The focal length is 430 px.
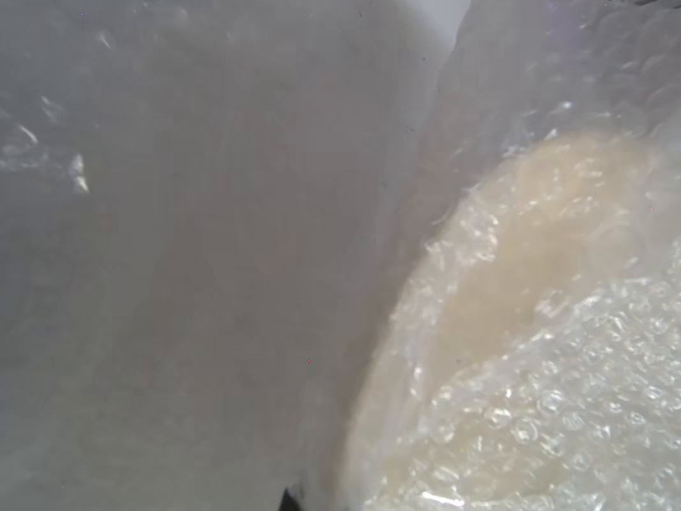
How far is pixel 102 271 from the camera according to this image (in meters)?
0.145

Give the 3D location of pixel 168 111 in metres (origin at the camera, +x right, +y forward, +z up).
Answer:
(-0.068, 0.166, 0.053)

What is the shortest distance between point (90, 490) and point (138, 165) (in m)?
0.108

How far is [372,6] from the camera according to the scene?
0.276 meters

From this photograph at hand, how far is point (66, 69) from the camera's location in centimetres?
13.9

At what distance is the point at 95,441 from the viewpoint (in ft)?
0.464

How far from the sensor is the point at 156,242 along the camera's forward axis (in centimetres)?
16.0

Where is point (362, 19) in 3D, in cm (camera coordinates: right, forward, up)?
(1.3, 26.7, 13.6)

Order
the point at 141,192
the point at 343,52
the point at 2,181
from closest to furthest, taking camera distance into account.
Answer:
the point at 2,181
the point at 141,192
the point at 343,52

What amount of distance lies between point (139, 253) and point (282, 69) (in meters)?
0.113

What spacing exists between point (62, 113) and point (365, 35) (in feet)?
0.617

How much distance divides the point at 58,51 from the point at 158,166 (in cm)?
4.6

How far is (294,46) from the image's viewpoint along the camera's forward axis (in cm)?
22.1

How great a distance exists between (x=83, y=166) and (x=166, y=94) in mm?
43

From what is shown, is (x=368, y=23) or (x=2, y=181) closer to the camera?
(x=2, y=181)

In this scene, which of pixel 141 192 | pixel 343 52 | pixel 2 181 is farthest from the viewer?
pixel 343 52

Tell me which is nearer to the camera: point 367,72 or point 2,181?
point 2,181

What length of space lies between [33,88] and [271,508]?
0.185 m

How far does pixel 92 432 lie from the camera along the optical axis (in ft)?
0.462

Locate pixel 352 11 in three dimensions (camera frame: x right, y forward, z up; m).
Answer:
(0.006, 0.261, 0.137)

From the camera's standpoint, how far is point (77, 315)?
139mm

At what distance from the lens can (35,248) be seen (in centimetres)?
13.0
